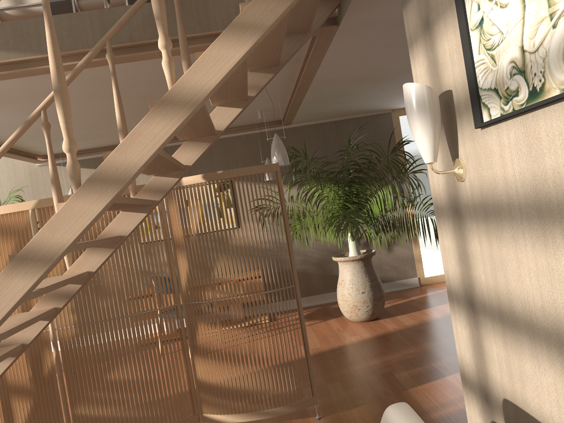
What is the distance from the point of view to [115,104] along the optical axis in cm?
279

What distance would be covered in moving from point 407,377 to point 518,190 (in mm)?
2556

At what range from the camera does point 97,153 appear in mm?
6230

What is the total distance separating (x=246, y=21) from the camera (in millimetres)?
1896

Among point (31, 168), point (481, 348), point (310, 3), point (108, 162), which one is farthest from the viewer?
point (31, 168)

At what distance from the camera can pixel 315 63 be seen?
3726 millimetres

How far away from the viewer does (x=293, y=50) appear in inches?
112

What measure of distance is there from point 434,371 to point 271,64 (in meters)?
2.45

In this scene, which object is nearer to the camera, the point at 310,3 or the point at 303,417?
the point at 310,3

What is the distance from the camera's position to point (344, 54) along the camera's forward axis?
142 inches

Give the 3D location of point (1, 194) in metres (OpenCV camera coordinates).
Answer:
(-3.57, -0.21, 6.22)

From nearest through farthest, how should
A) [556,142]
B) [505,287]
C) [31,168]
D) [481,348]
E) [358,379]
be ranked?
[556,142], [505,287], [481,348], [358,379], [31,168]

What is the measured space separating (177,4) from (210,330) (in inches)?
76.6

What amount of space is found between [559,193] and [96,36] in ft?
8.78

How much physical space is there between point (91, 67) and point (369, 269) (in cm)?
338

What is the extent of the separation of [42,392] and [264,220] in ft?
5.55

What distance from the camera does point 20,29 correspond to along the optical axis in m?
2.87

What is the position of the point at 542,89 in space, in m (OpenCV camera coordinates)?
(0.60, -0.28, 1.13)

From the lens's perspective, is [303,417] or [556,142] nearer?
[556,142]

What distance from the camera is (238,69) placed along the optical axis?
7.13ft

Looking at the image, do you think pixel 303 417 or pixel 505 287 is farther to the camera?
pixel 303 417

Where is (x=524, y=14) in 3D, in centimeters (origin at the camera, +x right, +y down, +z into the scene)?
(57, -46, 115)

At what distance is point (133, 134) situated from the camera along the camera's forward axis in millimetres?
1867
